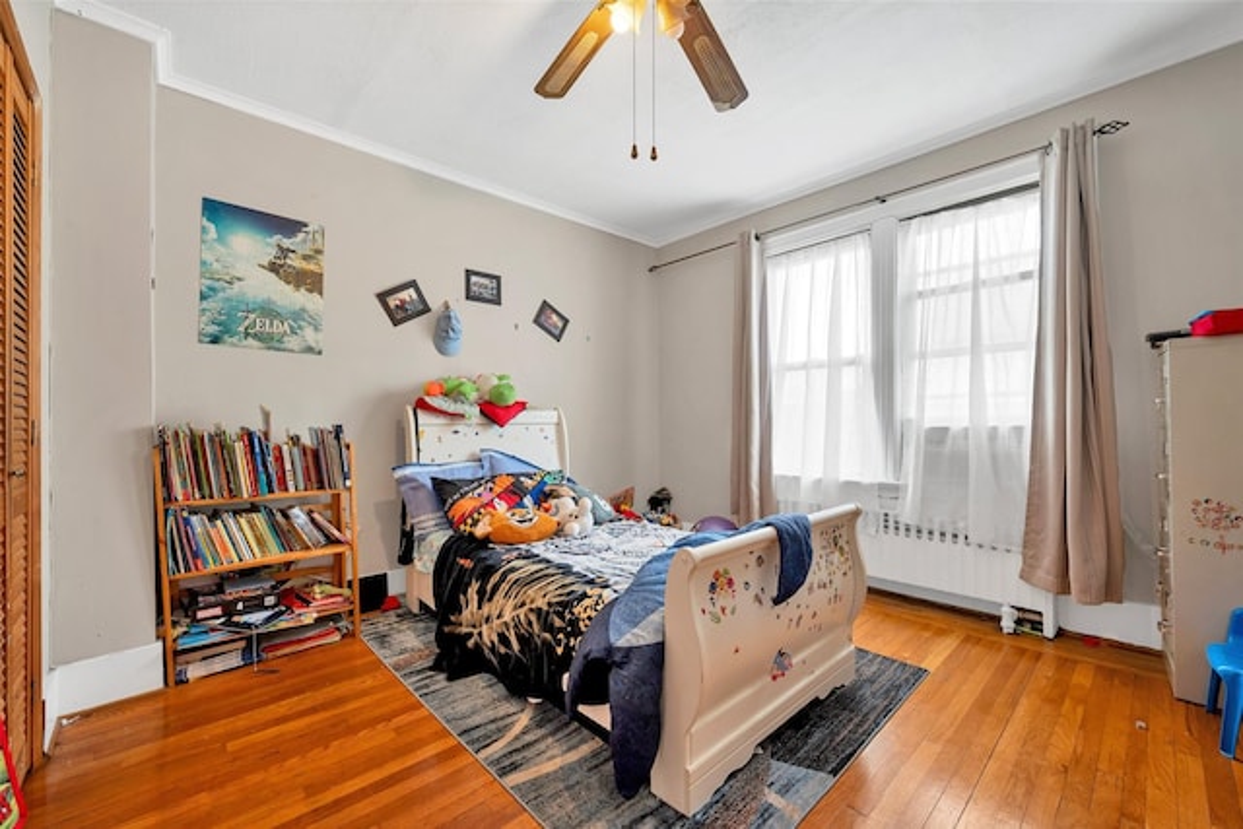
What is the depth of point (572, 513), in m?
2.743
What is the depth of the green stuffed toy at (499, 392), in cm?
330.7
